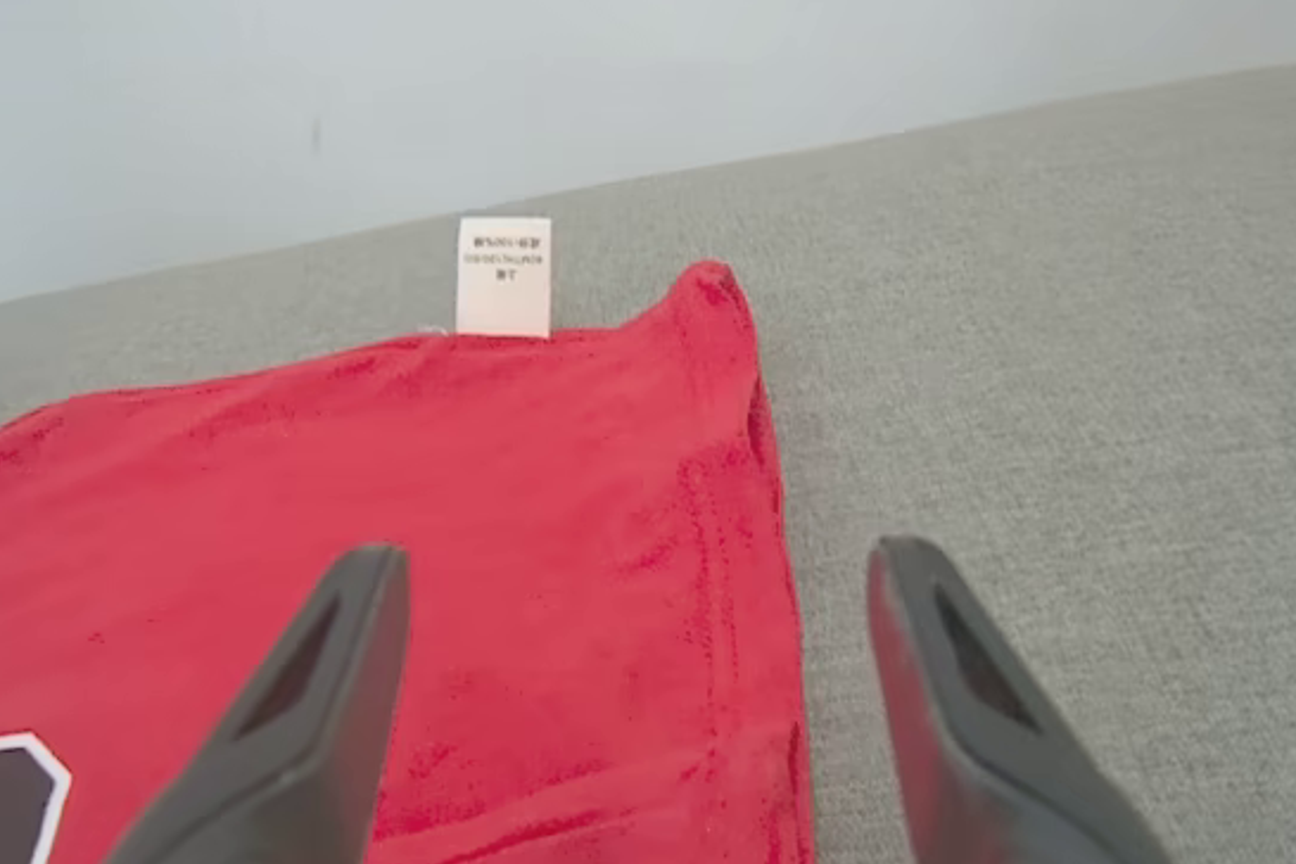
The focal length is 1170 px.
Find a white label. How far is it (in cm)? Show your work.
Pixel: (502, 245)
Edge pixels: (502, 333), (506, 217)
Size in the image = √((506 - 502)² + (333 - 217)²) = 116 px
Real size ≈ 3.1 cm
Distance = focal length · real size / size in the image = 1170 · 3.1 / 116 = 31.3 cm
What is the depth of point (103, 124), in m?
0.589
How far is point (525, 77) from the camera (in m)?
0.583
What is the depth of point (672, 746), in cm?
21.4
